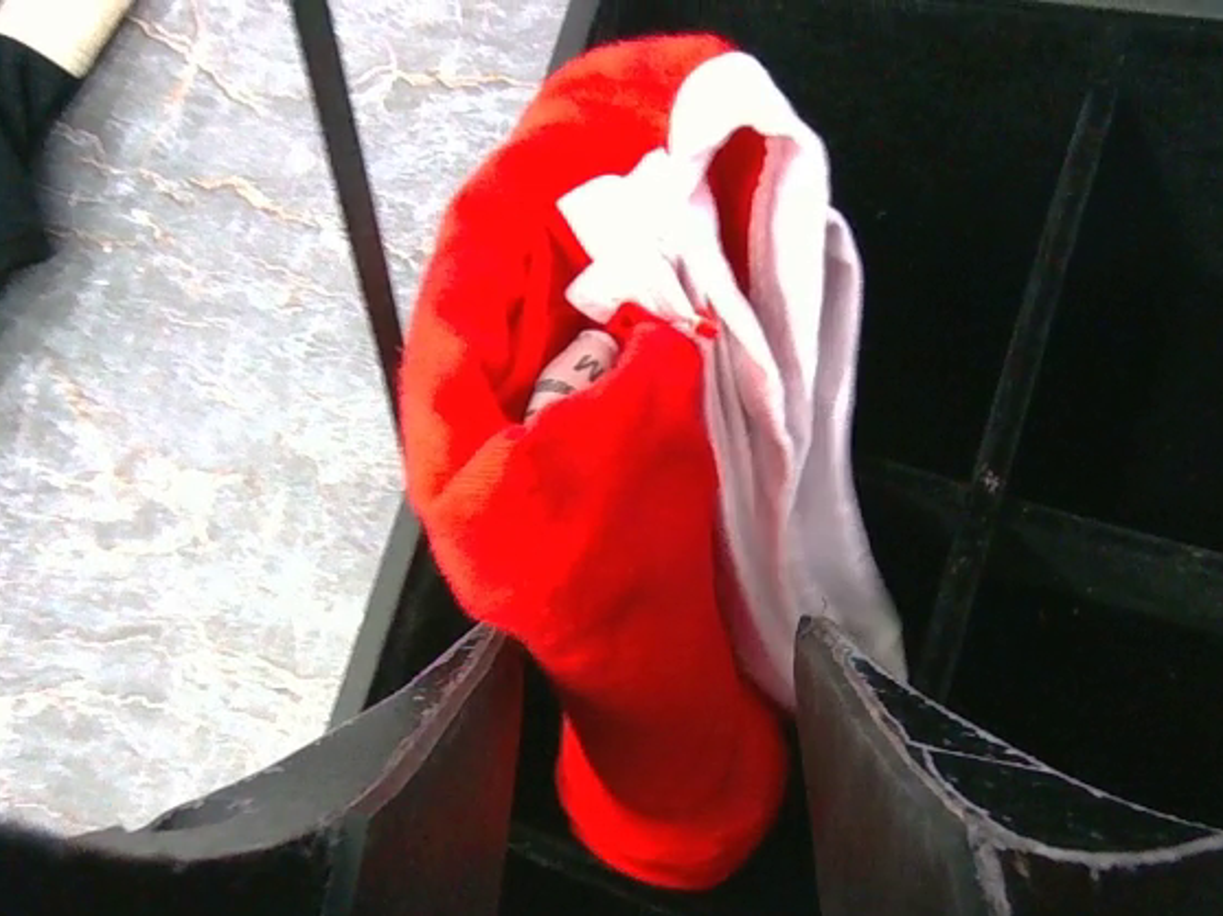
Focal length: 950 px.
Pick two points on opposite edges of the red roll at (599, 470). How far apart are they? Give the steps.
Physical size ~ 6.2 cm
Opposite edges: (409, 491), (849, 443)
Size in pixels = sqrt((849 - 409)**2 + (491 - 443)**2) = 443 px
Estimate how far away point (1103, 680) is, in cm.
19.1
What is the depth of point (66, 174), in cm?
28.9
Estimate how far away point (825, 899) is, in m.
0.121
